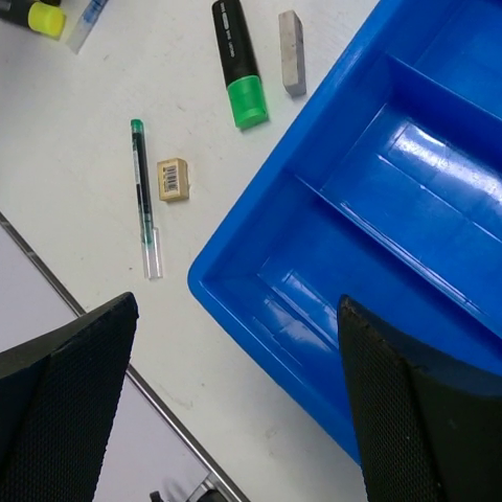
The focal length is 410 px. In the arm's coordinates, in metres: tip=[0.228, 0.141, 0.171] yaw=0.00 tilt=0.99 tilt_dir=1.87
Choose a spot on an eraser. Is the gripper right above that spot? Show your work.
Eraser: at (173, 172)
Where the gripper would land: (333, 288)
Error right in the picture ≈ -0.131 m
Error up in the picture ≈ 0.092 m
Picture right, in the arm's axes = (cos(yaw), sin(yaw)) = (cos(0.00), sin(0.00)) = (1.000, 0.000)
Picture up, in the arm's axes = (-sin(yaw), cos(yaw)) = (0.000, 1.000)
Move = error right * picture right + error up * picture up = -0.131 * (1.000, 0.000) + 0.092 * (0.000, 1.000) = (-0.131, 0.092) m
Goal = tip + move = (0.228, 0.141) + (-0.131, 0.092) = (0.097, 0.233) m
Length of the move = sqrt((-0.131)^2 + 0.092^2) = 0.160 m
Lined up (within 0.02 m)? 0.160 >= 0.02, so no
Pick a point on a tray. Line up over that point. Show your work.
Tray: at (421, 192)
Where the gripper would land: (333, 288)
Error right in the picture ≈ 0.059 m
Error up in the picture ≈ 0.064 m
Picture right, in the arm's axes = (cos(yaw), sin(yaw)) = (cos(0.00), sin(0.00)) = (1.000, 0.000)
Picture up, in the arm's axes = (-sin(yaw), cos(yaw)) = (0.000, 1.000)
Move = error right * picture right + error up * picture up = 0.059 * (1.000, 0.000) + 0.064 * (0.000, 1.000) = (0.059, 0.064) m
Goal = tip + move = (0.228, 0.141) + (0.059, 0.064) = (0.287, 0.205) m
Length of the move = sqrt(0.059^2 + 0.064^2) = 0.087 m
Already lined up (within 0.02 m)? 0.087 >= 0.02, so no
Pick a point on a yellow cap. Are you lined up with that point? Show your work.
Yellow cap: at (45, 18)
Where the gripper would land: (333, 288)
Error right in the picture ≈ -0.279 m
Error up in the picture ≈ 0.257 m
Picture right, in the arm's axes = (cos(yaw), sin(yaw)) = (cos(0.00), sin(0.00)) = (1.000, 0.000)
Picture up, in the arm's axes = (-sin(yaw), cos(yaw)) = (0.000, 1.000)
Move = error right * picture right + error up * picture up = -0.279 * (1.000, 0.000) + 0.257 * (0.000, 1.000) = (-0.279, 0.257) m
Goal = tip + move = (0.228, 0.141) + (-0.279, 0.257) = (-0.051, 0.398) m
Length of the move = sqrt((-0.279)^2 + 0.257^2) = 0.379 m
Lined up (within 0.02 m)? 0.379 >= 0.02, so no
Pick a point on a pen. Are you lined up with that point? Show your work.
Pen: at (150, 232)
Where the gripper would land: (333, 288)
Error right in the picture ≈ -0.160 m
Error up in the picture ≈ 0.044 m
Picture right, in the arm's axes = (cos(yaw), sin(yaw)) = (cos(0.00), sin(0.00)) = (1.000, 0.000)
Picture up, in the arm's axes = (-sin(yaw), cos(yaw)) = (0.000, 1.000)
Move = error right * picture right + error up * picture up = -0.160 * (1.000, 0.000) + 0.044 * (0.000, 1.000) = (-0.160, 0.044) m
Goal = tip + move = (0.228, 0.141) + (-0.160, 0.044) = (0.068, 0.185) m
Length of the move = sqrt((-0.160)^2 + 0.044^2) = 0.166 m
Lined up (within 0.02 m)? 0.166 >= 0.02, so no
